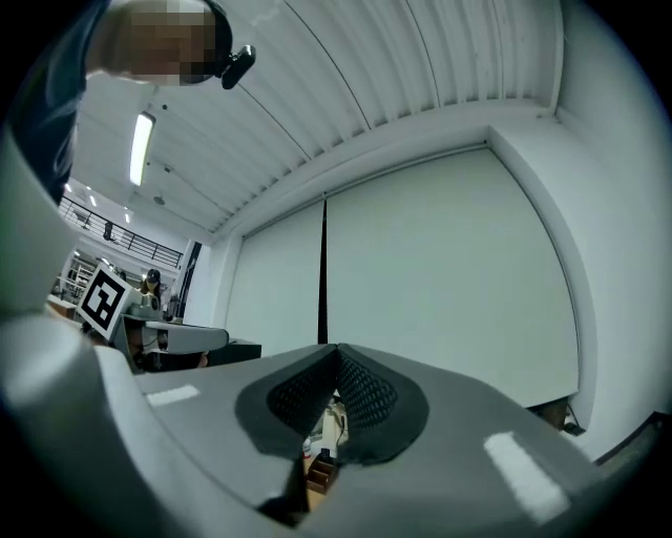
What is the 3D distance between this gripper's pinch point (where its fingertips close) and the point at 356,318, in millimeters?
1026

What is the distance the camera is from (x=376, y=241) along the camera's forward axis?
117.4 centimetres

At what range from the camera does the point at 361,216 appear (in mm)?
1318

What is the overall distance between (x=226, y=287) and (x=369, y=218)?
7.239 ft

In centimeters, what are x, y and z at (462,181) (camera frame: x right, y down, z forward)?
(92.5, -63.0, 92.2)

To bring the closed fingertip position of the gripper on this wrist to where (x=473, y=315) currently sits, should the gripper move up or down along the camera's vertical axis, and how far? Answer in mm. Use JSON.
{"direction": "down", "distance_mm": 228}

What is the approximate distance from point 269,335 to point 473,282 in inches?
67.73

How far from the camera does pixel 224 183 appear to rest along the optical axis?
1.709 metres

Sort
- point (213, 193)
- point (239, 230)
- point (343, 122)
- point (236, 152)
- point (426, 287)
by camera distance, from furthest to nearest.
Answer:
point (239, 230) > point (213, 193) > point (236, 152) > point (343, 122) > point (426, 287)

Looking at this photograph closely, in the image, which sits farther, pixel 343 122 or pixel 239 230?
pixel 239 230

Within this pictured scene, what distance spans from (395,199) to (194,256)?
20.819ft

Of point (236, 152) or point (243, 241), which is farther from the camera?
point (243, 241)

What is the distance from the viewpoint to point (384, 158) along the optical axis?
1206mm

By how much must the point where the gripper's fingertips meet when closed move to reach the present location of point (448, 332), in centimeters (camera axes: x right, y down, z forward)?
(62.3, 32.8, 63.7)

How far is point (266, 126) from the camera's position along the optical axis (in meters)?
1.134

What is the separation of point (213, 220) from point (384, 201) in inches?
116.33

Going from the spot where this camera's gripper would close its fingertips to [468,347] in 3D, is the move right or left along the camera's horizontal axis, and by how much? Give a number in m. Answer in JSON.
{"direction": "right", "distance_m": 0.710}

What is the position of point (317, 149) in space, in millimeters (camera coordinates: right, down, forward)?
(-227, -1204, 1423)

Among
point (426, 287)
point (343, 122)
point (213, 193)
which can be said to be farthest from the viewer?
point (213, 193)

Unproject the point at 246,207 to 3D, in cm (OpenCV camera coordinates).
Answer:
(-139.6, -86.3, 208.4)

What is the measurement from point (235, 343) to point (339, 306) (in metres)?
0.761

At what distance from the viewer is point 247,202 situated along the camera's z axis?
2.097 metres

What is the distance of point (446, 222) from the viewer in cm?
92.2

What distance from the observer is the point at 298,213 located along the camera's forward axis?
179.9 cm

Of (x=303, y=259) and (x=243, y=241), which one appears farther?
(x=243, y=241)

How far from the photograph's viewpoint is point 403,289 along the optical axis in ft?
3.156

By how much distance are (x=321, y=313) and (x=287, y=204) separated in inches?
53.09
